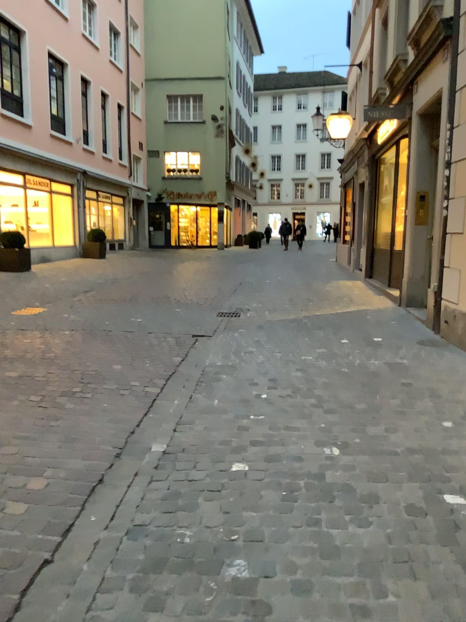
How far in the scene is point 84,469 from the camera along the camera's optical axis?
2.64 meters

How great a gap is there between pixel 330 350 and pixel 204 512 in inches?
117

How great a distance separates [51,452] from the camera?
9.17ft

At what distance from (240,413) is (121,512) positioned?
51.7 inches

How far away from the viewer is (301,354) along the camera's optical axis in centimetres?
484

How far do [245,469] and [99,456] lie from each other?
0.80 meters

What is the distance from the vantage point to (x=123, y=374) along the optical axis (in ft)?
13.8

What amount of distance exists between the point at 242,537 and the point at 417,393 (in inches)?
84.4

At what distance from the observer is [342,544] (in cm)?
203

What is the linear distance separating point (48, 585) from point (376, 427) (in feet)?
6.75

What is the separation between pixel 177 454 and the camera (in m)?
2.84

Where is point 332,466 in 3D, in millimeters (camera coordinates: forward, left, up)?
(2676, -525, -847)

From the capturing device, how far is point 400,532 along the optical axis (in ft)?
6.90

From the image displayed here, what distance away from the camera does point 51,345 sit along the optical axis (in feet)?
15.9

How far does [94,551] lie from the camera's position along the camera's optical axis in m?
2.01

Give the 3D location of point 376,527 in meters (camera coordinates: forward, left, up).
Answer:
(2.14, -0.60, -0.93)

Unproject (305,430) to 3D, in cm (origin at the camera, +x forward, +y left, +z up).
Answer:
(315, -45, -77)
